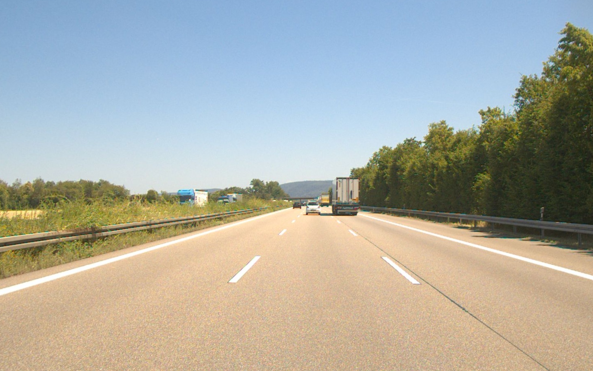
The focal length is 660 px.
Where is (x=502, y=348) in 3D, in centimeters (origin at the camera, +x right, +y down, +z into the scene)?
(219, 165, 688)

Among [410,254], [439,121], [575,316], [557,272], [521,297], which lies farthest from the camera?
[439,121]

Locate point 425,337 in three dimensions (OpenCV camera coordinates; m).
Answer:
(1.46, 1.64, 7.38)

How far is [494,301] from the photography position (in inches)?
403

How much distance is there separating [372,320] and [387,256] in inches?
395

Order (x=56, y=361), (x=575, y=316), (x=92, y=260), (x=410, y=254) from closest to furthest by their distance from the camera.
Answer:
(x=56, y=361) → (x=575, y=316) → (x=92, y=260) → (x=410, y=254)

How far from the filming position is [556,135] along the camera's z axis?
105ft

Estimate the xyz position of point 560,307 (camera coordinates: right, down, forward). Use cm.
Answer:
(388, 171, 948)

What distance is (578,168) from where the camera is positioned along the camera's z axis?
94.5ft

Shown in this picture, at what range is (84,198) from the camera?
78.9 feet

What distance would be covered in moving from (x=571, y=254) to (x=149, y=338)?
15.3m

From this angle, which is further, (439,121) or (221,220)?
(439,121)

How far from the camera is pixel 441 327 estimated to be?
26.0 feet

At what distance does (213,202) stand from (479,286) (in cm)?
3542

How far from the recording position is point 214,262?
1656cm

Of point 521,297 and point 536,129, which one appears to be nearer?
point 521,297

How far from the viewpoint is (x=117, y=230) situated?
74.3 feet

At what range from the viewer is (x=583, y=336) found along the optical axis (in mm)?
7462

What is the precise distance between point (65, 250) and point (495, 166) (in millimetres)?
29561

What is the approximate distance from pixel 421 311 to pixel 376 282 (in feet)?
10.9

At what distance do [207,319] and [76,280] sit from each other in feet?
17.2

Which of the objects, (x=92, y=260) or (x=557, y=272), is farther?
(x=92, y=260)

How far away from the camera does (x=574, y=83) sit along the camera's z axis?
28.7 metres
